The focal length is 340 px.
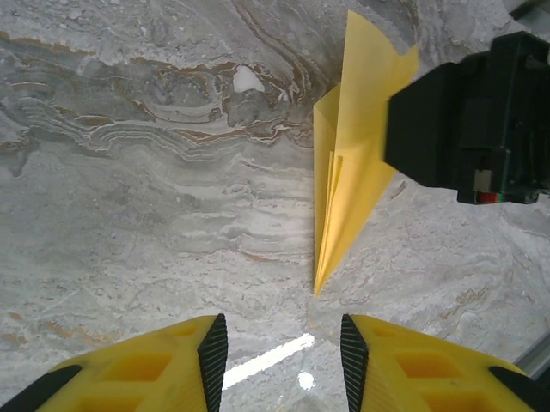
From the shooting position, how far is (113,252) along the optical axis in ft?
0.549

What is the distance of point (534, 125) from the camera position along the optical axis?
0.136 meters

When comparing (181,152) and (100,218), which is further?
(181,152)

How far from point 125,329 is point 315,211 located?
132 mm

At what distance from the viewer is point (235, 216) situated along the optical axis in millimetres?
202

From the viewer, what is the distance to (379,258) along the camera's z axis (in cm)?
25.6

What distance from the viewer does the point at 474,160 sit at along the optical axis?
144 millimetres

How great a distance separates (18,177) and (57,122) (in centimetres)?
3.1

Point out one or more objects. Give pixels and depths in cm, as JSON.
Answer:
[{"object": "paper plane", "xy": [352, 163], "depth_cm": 23.5}]

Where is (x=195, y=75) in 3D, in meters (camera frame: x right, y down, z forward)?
(-0.050, -0.078, 0.199)

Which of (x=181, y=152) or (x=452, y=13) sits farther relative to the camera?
(x=452, y=13)

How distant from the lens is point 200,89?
200 millimetres

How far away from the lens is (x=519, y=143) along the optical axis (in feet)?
0.444

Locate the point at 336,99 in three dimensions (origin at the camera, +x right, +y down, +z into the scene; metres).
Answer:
(0.042, -0.078, 0.247)

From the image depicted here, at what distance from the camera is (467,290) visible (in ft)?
1.004

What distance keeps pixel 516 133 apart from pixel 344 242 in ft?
0.405

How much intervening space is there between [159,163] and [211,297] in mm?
80

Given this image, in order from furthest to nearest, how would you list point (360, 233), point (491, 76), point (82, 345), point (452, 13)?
point (452, 13)
point (360, 233)
point (82, 345)
point (491, 76)
